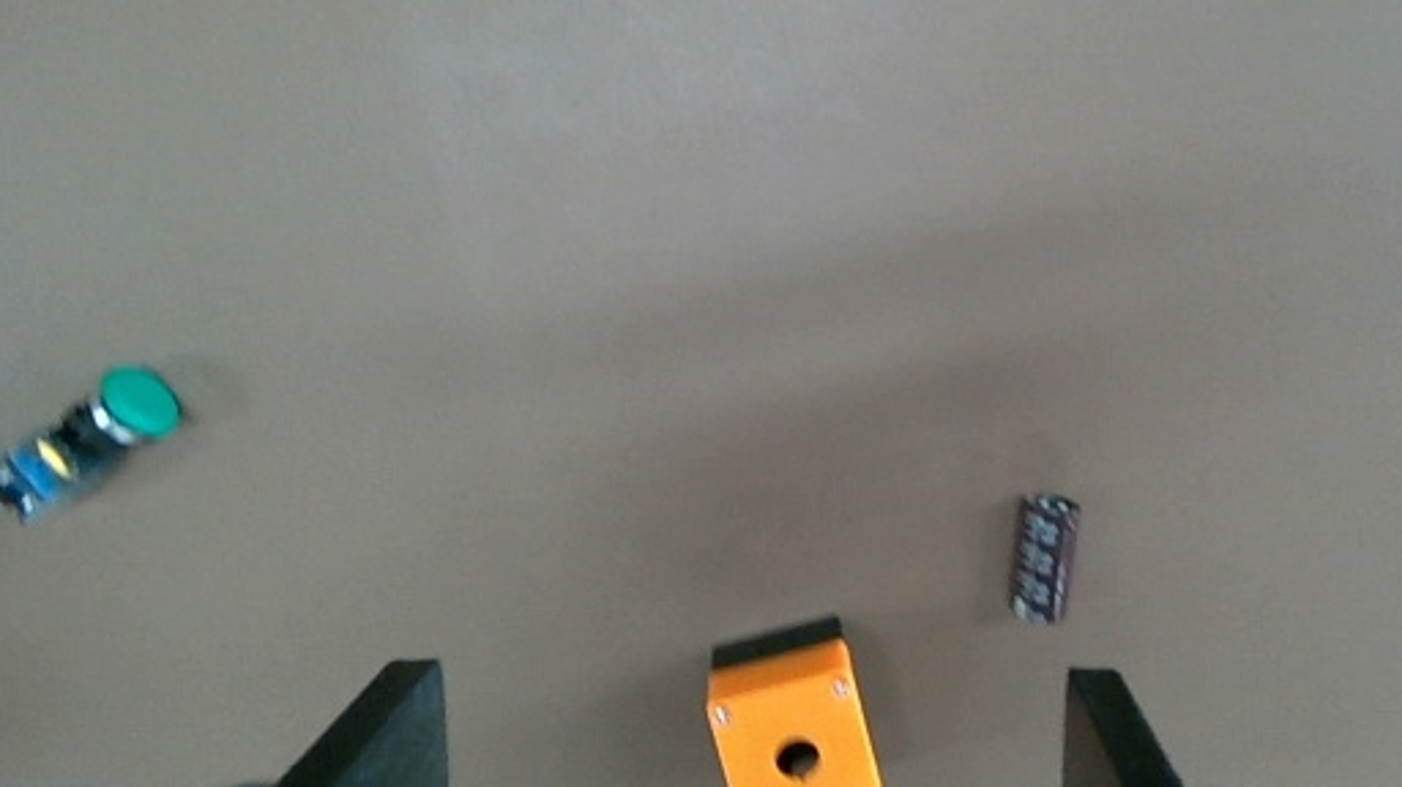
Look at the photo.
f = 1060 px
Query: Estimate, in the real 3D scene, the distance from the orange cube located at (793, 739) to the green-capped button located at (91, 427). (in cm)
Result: About 36.2 cm
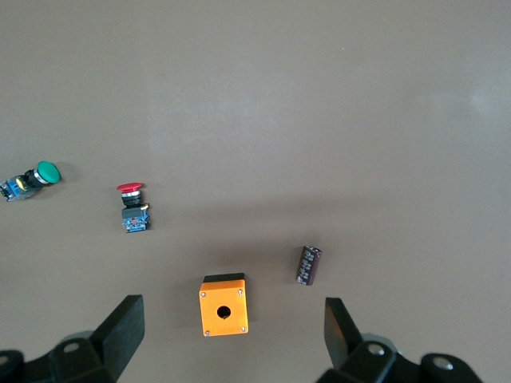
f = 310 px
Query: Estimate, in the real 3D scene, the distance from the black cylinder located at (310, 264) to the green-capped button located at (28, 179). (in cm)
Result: About 47.5 cm
